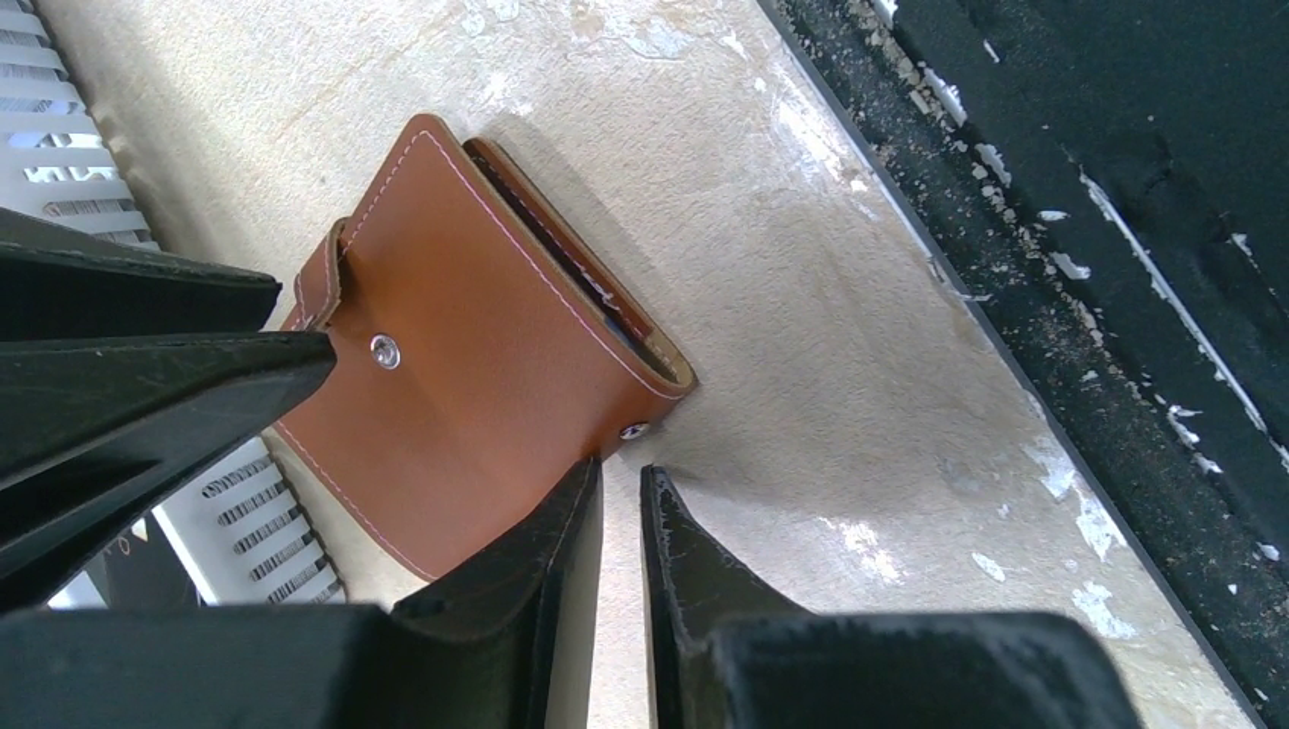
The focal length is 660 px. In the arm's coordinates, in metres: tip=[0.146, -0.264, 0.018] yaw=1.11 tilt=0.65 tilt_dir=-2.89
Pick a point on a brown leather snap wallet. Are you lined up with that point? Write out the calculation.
Brown leather snap wallet: pixel (513, 368)
Where the gripper would land if it went straight down: (638, 459)
Gap right in the picture ~ -0.023 m
Gap up in the picture ~ 0.024 m
Picture right, in the arm's axes = (cos(yaw), sin(yaw)) = (cos(1.11), sin(1.11)) = (0.445, 0.896)
Picture up, in the arm's axes = (-sin(yaw), cos(yaw)) = (-0.896, 0.445)
Move = gap right * picture right + gap up * picture up = -0.023 * (0.445, 0.896) + 0.024 * (-0.896, 0.445) = (-0.032, -0.010) m
Target = tip + move = (0.146, -0.264) + (-0.032, -0.010) = (0.114, -0.274) m
Length of the move = sqrt((-0.032)**2 + (-0.010)**2) = 0.034 m
Lined up (within 0.02 m)? 0.034 >= 0.02, so no
